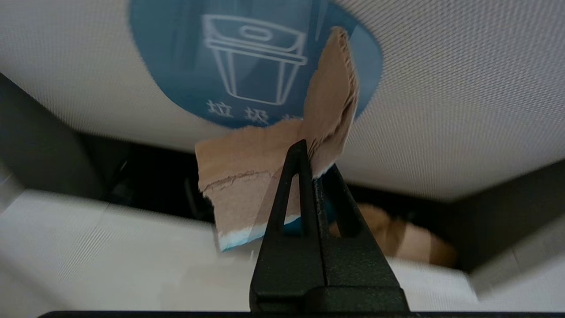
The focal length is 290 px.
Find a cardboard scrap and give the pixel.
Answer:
(273,176)

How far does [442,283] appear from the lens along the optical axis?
17.4cm

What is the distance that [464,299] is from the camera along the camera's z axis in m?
0.169

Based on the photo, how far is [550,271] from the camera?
140mm

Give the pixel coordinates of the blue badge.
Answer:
[247, 61]
